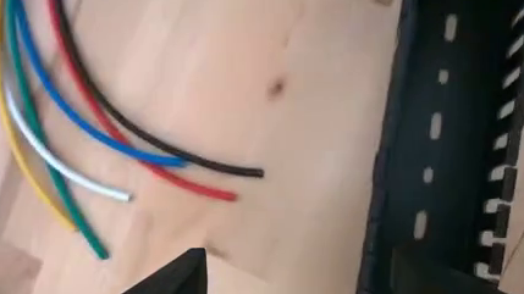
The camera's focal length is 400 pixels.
Along the approach axis only, how far from the fingertips to the slotted black channel? Reply in plain English.
90 mm along the approach axis.
How far should you strafe to line up with the slotted black channel? Reply in plain English.
Best guess: 77 mm right.
